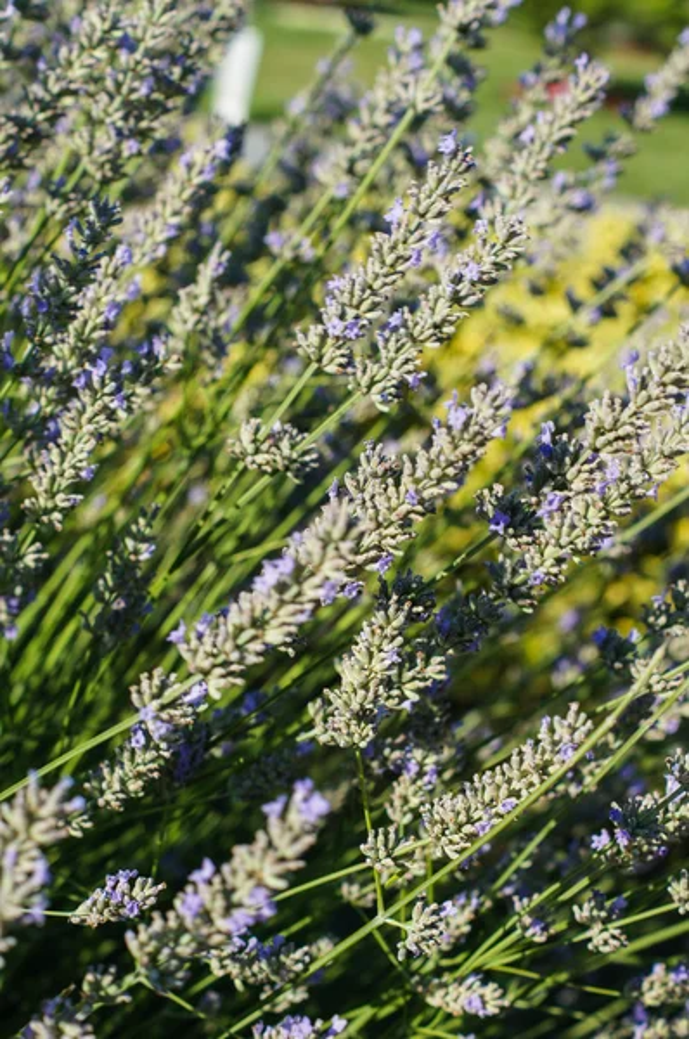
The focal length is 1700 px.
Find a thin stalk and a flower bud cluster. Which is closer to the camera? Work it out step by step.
Thin stalk: at (369, 826), depth ~ 35.5 cm
Flower bud cluster: at (341, 541), depth ~ 30.4 cm
Compare the depths: 30.4 < 35.5
Answer: flower bud cluster
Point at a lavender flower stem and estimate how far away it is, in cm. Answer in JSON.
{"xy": [461, 859], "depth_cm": 34.2}
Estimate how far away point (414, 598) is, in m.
0.36
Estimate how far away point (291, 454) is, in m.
0.38
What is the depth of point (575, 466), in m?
0.35
